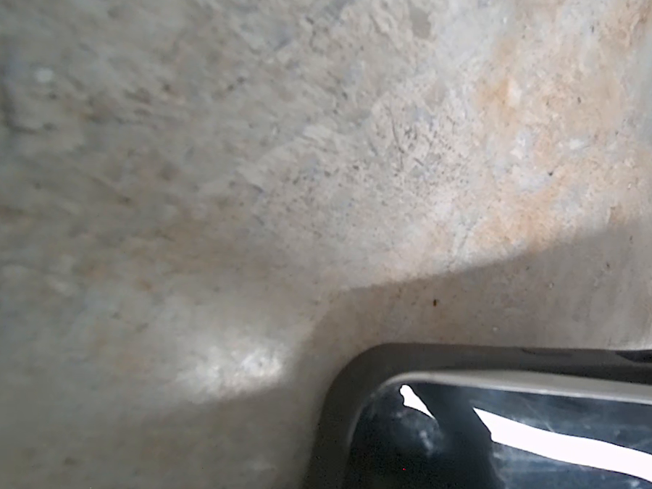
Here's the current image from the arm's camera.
Prompt: If you measured straight from the surface at x=105, y=218 to the surface at x=595, y=458 with a ruler, what would you get, in cm?
Response: approximately 11.9 centimetres

Prompt: Find the real distance, not the image one, between the surface at x=446, y=146 and the surface at x=391, y=400. Answer in cm.
Response: approximately 5.0 centimetres

Prompt: How far away does the surface at x=391, y=400 sit from the point where this was shot, in cm?
Response: approximately 9.4 centimetres

Prompt: For this image, determine the depth of the surface at x=314, y=183. Answer in cm.
Response: approximately 8.6 centimetres

